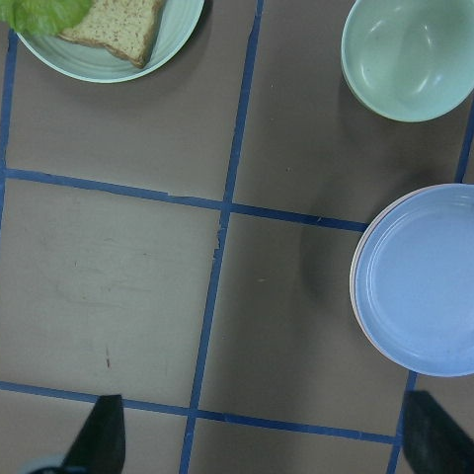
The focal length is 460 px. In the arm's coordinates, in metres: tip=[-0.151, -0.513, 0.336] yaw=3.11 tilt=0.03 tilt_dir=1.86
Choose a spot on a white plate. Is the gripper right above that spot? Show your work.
White plate: pixel (94, 64)
Where the gripper would land: (233, 250)
Gap right in the picture ≈ -0.140 m
Gap up in the picture ≈ 0.193 m
Picture right, in the arm's axes = (cos(yaw), sin(yaw)) = (cos(3.11), sin(3.11)) = (-1.000, 0.032)
Picture up, in the arm's axes = (-sin(yaw), cos(yaw)) = (-0.032, -1.000)
Move = gap right * picture right + gap up * picture up = -0.140 * (-1.000, 0.032) + 0.193 * (-0.032, -1.000) = (0.134, -0.197) m
Target = tip + move = (-0.151, -0.513) + (0.134, -0.197) = (-0.017, -0.710) m
Length of the move = sqrt(0.134^2 + (-0.197)^2) = 0.238 m
Lined up (within 0.02 m)? 0.238 >= 0.02, so no
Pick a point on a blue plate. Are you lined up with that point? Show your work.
Blue plate: pixel (444, 276)
Where the gripper would land: (233, 250)
Gap right in the picture ≈ 0.232 m
Gap up in the picture ≈ -0.032 m
Picture right, in the arm's axes = (cos(yaw), sin(yaw)) = (cos(3.11), sin(3.11)) = (-1.000, 0.032)
Picture up, in the arm's axes = (-sin(yaw), cos(yaw)) = (-0.032, -1.000)
Move = gap right * picture right + gap up * picture up = 0.232 * (-1.000, 0.032) + (-0.032) * (-0.032, -1.000) = (-0.231, 0.039) m
Target = tip + move = (-0.151, -0.513) + (-0.231, 0.039) = (-0.382, -0.474) m
Length of the move = sqrt((-0.231)^2 + 0.039^2) = 0.234 m
Lined up (within 0.02 m)? 0.234 >= 0.02, so no
